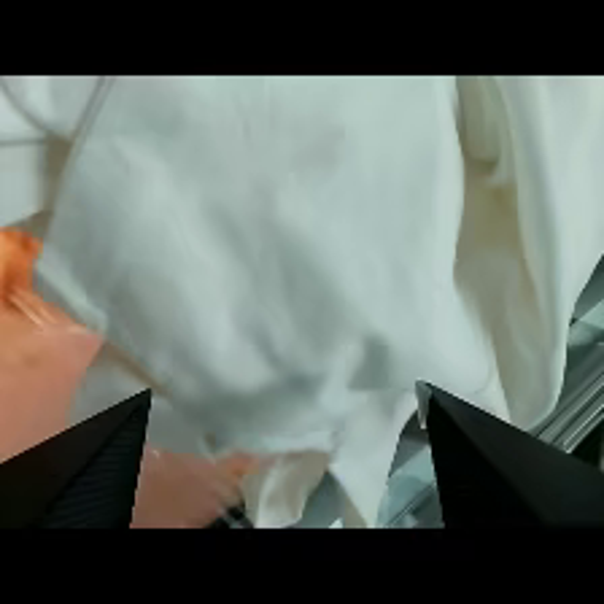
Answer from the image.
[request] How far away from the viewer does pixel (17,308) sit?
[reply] 7.3 inches
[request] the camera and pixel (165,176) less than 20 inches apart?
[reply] yes
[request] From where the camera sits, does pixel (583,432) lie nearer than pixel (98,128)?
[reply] no
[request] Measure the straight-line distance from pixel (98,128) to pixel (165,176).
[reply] 1.1 inches
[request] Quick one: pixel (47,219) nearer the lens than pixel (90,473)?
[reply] no
